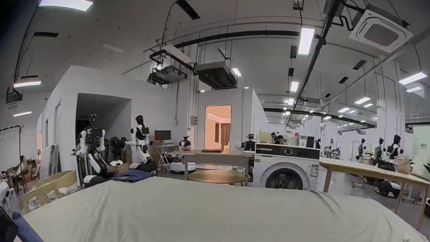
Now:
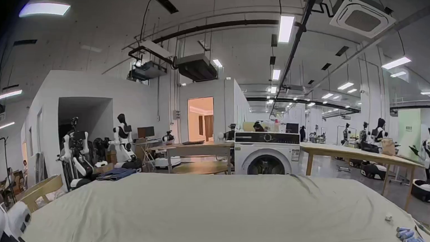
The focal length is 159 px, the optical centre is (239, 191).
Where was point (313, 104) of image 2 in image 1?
[329, 118]
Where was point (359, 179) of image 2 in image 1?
[374, 197]
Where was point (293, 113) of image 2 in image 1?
[308, 126]
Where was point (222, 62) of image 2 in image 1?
[242, 71]
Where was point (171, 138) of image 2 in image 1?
[188, 143]
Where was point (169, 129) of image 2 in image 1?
[186, 134]
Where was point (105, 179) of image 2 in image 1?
[121, 180]
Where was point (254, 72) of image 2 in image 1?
[272, 83]
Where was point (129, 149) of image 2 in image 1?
[145, 150]
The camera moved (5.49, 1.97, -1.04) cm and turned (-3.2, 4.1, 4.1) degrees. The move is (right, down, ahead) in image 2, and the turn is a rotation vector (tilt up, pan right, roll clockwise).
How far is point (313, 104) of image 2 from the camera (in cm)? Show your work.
In image 1: (329, 118)
Lens distortion: too large to triangulate
Depth by eye ≈ 650.8 cm
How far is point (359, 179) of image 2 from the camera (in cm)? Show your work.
In image 1: (374, 197)
Lens distortion: too large to triangulate
Depth by eye ≈ 307.7 cm
